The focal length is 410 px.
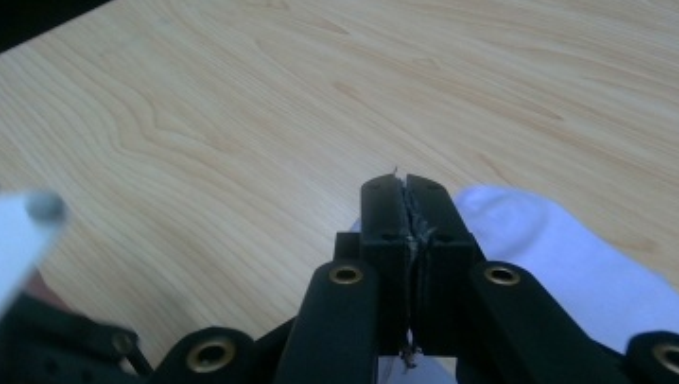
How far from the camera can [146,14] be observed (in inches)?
15.41

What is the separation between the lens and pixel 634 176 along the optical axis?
0.221 m

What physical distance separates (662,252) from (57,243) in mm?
321

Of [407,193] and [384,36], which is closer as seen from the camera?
[407,193]

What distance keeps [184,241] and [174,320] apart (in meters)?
0.045

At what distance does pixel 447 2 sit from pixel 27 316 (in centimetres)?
35.6

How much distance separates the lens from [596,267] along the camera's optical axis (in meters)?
0.184

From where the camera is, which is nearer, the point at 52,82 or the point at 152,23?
the point at 52,82

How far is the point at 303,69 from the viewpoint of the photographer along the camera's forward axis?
0.313 metres

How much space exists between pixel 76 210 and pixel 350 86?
192mm

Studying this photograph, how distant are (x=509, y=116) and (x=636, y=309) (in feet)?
0.437

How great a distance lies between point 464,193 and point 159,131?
0.206 metres

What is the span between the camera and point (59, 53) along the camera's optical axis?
0.364 meters

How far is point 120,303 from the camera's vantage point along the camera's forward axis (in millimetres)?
210

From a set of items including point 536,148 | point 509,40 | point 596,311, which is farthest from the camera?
point 509,40

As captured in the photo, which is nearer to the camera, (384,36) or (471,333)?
(471,333)

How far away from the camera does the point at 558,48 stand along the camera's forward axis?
0.977ft

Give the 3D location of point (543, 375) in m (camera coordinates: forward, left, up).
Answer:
(0.049, -0.025, -0.022)

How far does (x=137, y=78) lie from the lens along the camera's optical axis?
0.328 metres

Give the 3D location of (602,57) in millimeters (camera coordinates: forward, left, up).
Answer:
(287, -190, 97)

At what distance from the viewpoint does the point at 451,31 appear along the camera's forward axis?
32.5cm

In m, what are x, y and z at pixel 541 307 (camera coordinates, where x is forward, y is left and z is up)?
(0.062, -0.031, -0.018)

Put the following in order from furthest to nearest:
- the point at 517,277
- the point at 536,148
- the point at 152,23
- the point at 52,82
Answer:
1. the point at 152,23
2. the point at 52,82
3. the point at 536,148
4. the point at 517,277
